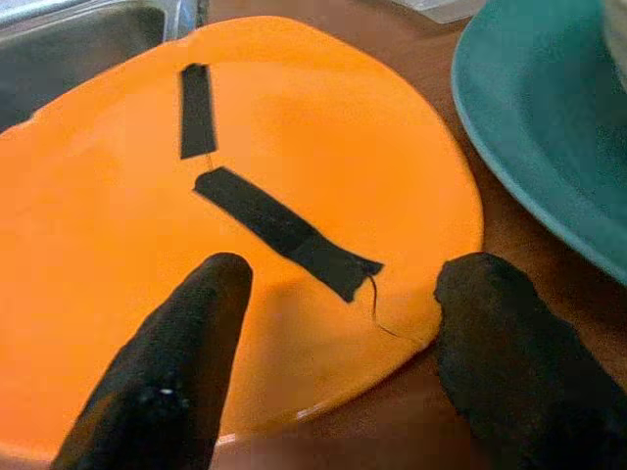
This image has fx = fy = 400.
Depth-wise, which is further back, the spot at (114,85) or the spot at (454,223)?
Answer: The spot at (114,85) is the more distant one.
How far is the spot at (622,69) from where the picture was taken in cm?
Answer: I'd say 9.6 centimeters.
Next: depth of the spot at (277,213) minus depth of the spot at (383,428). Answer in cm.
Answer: 5.1 centimeters more distance.
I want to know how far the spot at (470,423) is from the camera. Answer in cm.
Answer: Maybe 8.2 centimeters.
